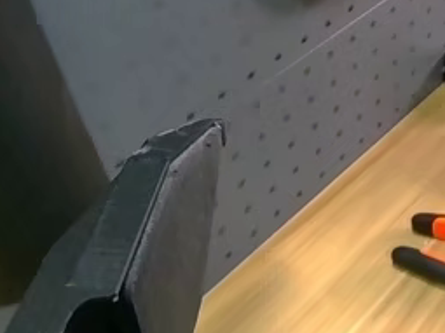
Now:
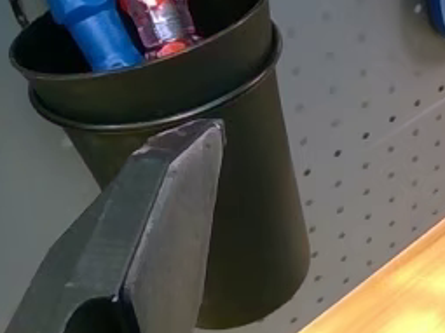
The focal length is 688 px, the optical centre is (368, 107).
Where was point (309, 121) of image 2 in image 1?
[149, 80]
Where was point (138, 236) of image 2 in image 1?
on the gripper
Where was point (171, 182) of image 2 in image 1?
on the gripper
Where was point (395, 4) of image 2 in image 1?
out of view
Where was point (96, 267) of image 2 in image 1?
on the gripper
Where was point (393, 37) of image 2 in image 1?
out of view
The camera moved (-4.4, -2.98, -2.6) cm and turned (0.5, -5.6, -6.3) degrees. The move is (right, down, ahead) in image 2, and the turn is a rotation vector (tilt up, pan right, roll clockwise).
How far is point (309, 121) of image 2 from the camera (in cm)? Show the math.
Match in image 1: (149, 80)
Lens distortion: small
Without the rotation = (149, 80) rotated by (-0.5, 5.6, 6.3) degrees = (225, 67)
Disparity in x = 225 - 309 = -84 px
Pixels from centre = 225 - 368 = -143 px
Depth = (focal length * move right - pixels from centre * move ahead) / disparity = (688 * (-4.4) - (-143) * (-2.6)) / (-84) = (-3027.2 - 371.8) / (-84) = -3399 / (-84) = 40.5 cm
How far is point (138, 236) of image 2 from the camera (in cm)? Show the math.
Match in image 1: it moves with the camera, so can't triangulate
Depth by eye: about 8.9 cm
